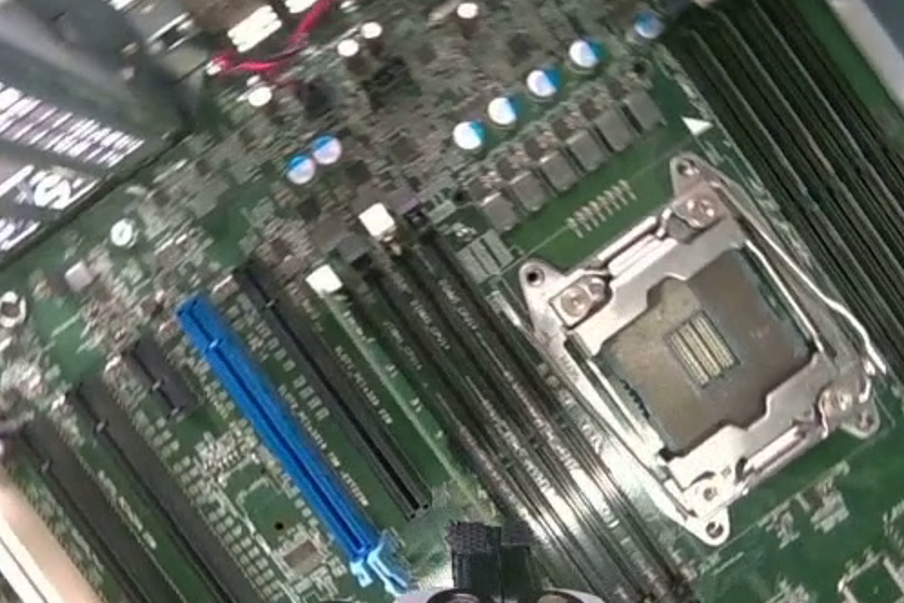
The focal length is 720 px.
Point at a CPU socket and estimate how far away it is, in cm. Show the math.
Location: (714, 356)
Opposite edges: (626, 235), (790, 459)
Apparent size = √((790 − 626)² + (459 − 235)²) = 278 px
Real size ≈ 8.3 cm
Depth = focal length × real size / apparent size = 720 × 8.3 / 278 = 21.5 cm
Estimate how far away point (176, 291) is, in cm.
21.7
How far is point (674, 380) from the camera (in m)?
0.215
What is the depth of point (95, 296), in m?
0.217
